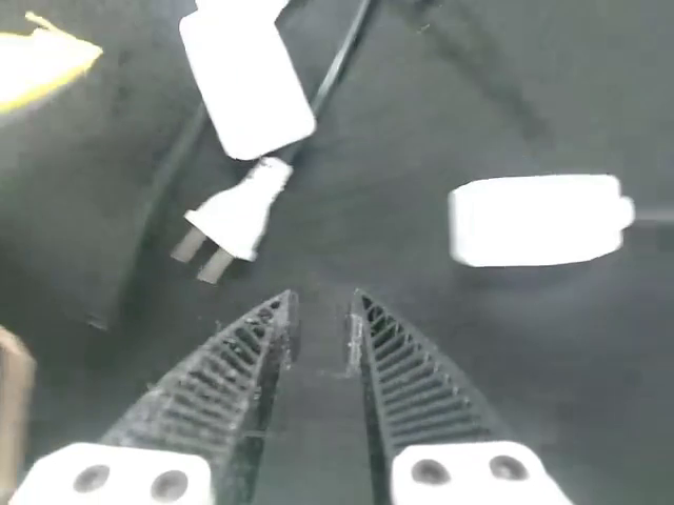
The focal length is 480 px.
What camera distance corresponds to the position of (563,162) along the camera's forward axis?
7.39 inches

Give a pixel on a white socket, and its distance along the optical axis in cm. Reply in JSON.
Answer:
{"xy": [248, 85], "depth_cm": 16.6}

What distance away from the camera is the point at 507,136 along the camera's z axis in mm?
187

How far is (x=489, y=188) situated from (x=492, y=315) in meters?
0.05

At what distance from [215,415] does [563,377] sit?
0.515ft

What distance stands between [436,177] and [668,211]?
0.305ft

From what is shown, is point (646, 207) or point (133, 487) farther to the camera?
point (646, 207)

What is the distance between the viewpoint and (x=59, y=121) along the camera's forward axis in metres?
0.18

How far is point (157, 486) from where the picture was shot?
72 mm

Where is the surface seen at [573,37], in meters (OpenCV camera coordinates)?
(0.093, -0.080, 0.185)

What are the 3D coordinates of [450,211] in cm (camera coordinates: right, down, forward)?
(4.7, -1.3, 18.8)

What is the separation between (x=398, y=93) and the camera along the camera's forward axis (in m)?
0.18

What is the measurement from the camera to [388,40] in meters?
0.18

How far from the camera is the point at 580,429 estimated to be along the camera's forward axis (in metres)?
0.19

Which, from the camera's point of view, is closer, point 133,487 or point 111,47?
point 133,487

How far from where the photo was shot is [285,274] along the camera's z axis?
0.19m

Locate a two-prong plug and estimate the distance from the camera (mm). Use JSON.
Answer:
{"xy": [226, 225], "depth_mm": 182}

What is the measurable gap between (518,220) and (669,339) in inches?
3.46
